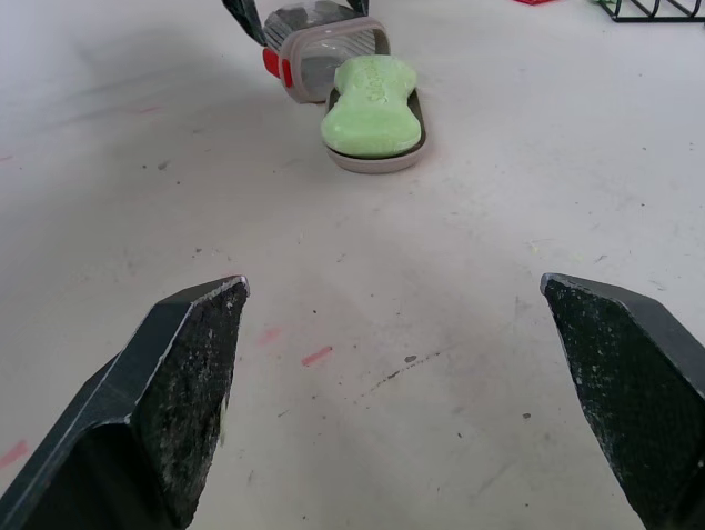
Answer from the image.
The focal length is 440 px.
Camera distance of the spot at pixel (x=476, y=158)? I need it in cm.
It's about 22.4 centimetres away.
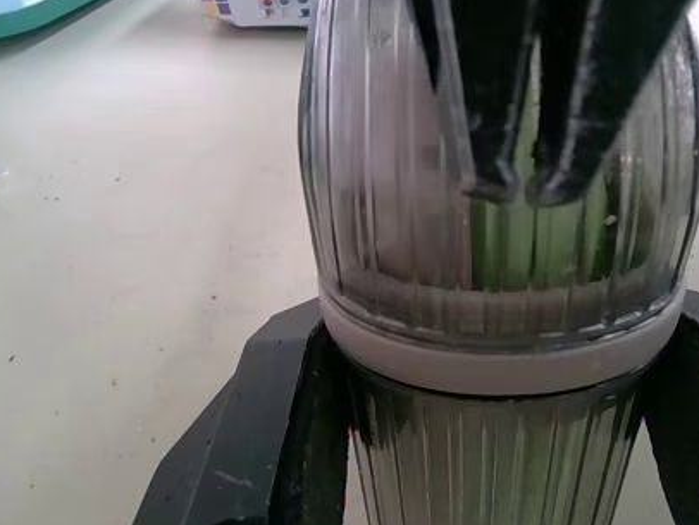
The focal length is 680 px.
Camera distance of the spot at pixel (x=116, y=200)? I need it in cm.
It's about 23.4 centimetres away.
